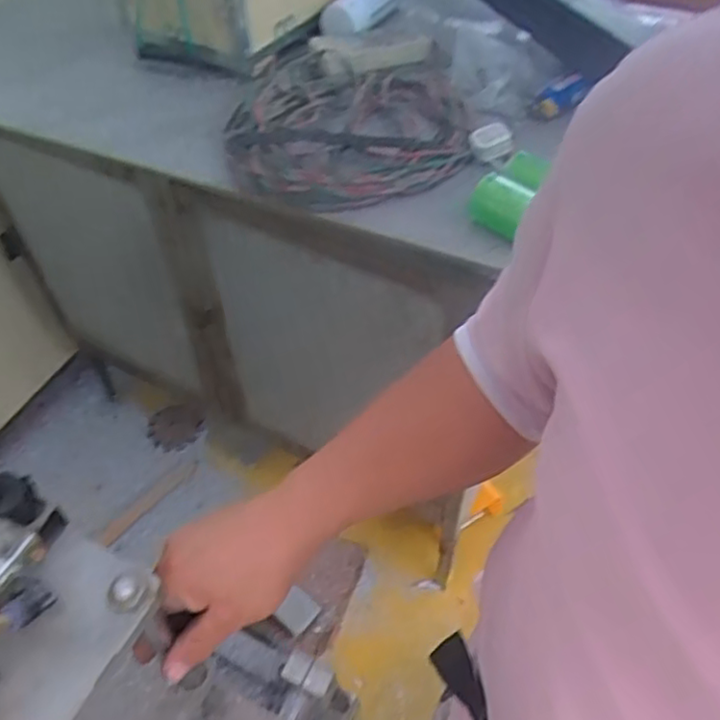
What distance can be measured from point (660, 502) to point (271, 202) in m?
0.64

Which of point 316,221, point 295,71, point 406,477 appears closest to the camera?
point 406,477

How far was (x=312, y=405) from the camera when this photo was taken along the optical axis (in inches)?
43.71

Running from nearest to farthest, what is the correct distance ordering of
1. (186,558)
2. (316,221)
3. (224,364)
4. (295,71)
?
(186,558) < (316,221) < (295,71) < (224,364)

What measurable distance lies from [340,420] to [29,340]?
925 mm

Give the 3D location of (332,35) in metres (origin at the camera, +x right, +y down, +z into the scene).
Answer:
(-0.041, -0.474, 0.989)

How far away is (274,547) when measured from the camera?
0.43 m

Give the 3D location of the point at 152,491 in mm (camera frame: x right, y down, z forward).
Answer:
(-514, 326, 1673)

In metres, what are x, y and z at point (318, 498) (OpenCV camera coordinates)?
(-0.027, 0.091, 0.445)

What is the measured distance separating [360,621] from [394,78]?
1057mm

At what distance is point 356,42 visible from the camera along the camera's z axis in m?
1.05

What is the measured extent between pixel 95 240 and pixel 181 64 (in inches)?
13.50

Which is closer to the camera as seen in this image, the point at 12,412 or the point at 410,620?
the point at 410,620

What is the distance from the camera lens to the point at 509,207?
2.505 ft

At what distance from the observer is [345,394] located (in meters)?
1.04

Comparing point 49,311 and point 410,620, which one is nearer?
point 410,620

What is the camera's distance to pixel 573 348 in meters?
0.30

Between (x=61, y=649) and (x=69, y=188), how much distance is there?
92.1cm

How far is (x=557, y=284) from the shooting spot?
1.023 feet

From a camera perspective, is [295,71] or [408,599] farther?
[408,599]

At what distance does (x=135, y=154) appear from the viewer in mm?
1021

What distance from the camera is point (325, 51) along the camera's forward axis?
3.148ft

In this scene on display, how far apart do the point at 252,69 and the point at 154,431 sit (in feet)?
3.34
